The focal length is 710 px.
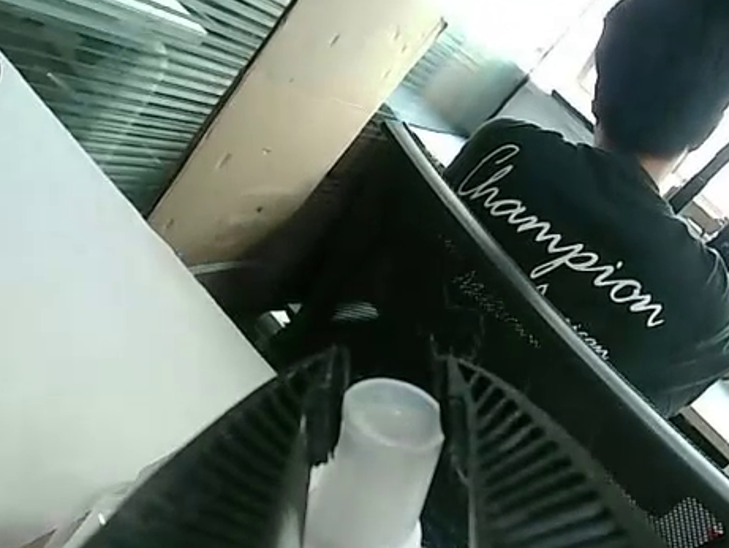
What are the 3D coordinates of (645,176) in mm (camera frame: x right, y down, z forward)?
(338, -117, 834)

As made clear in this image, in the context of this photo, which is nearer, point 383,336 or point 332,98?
point 383,336

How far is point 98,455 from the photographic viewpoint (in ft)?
1.351

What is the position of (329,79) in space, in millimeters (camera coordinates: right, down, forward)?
(-66, -371, 1363)

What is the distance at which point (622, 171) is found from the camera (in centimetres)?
82.1

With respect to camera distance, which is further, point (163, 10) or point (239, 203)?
point (239, 203)

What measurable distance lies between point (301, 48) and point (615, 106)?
0.582m

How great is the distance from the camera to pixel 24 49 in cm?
92.9

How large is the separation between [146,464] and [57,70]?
0.737m

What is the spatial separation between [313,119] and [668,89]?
0.774 m

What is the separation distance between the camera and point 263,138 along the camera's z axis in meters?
1.364

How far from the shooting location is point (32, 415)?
1.319 ft

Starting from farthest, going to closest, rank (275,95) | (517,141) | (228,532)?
1. (275,95)
2. (517,141)
3. (228,532)

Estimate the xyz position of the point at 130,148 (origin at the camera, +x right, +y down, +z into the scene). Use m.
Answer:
(-0.382, -0.206, 1.196)

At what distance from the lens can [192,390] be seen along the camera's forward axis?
49.7 centimetres

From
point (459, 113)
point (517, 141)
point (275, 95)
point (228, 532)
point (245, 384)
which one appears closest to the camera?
point (228, 532)

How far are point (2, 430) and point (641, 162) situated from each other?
2.450 ft

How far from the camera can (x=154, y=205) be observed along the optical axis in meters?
1.346

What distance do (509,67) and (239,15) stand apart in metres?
1.094

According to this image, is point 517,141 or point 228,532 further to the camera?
point 517,141

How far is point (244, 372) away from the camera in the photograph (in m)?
0.547

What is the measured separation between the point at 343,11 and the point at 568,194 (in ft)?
2.023

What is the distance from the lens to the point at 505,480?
0.322 feet
